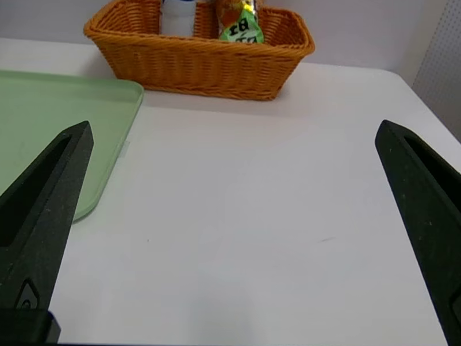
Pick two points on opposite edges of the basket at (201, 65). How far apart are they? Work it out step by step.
Physical size ~ 25.2 cm
Opposite edges: (92, 39), (303, 57)
Size in pixels = sqrt((303 - 92)**2 + (57 - 39)**2) = 212 px
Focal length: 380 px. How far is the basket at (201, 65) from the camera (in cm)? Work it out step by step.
Depth = focal length * physical size / size in pixels = 380 * 25.2 / 212 = 45.2 cm
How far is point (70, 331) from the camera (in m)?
0.23
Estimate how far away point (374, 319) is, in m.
0.25
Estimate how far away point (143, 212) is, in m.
0.32
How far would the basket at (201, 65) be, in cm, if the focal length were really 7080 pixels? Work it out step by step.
Depth = focal length * physical size / size in pixels = 7080 * 25.2 / 212 = 841.6 cm
